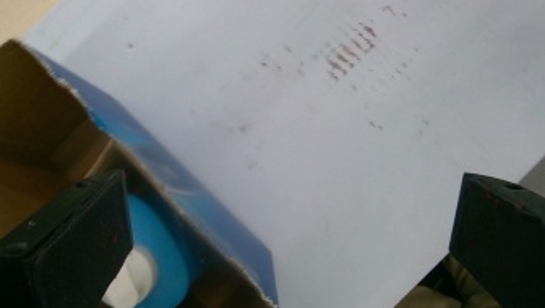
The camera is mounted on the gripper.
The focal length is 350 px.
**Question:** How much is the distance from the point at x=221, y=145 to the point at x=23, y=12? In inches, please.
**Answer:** Approx. 10.9 inches

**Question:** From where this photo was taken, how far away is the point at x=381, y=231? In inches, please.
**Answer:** Approx. 15.3 inches

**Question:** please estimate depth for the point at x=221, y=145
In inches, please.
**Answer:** Approx. 15.1 inches

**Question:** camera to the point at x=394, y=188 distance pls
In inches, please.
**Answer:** Approx. 15.4 inches

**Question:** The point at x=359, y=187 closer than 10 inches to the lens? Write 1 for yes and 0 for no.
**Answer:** 0

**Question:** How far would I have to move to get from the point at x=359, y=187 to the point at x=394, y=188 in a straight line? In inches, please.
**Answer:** Approx. 1.6 inches

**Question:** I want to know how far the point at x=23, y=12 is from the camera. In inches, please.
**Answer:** Approx. 15.4 inches

